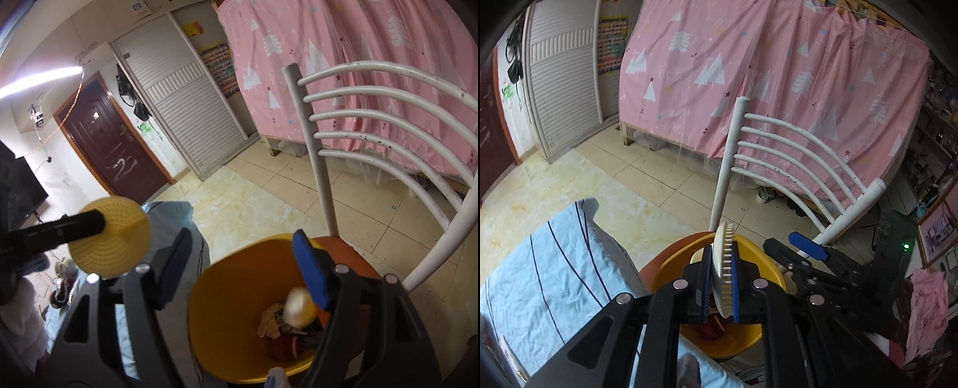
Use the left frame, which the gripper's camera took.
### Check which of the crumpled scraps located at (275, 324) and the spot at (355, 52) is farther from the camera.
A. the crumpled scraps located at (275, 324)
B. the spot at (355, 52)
B

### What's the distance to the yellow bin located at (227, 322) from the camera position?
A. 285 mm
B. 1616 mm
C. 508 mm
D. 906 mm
A

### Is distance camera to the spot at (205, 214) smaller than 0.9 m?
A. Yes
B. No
B

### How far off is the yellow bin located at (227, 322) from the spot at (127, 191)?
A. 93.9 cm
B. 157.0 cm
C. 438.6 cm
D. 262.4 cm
D

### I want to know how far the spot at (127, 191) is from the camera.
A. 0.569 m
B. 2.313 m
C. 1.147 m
B

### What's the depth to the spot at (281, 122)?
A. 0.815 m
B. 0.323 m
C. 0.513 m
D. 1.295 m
D

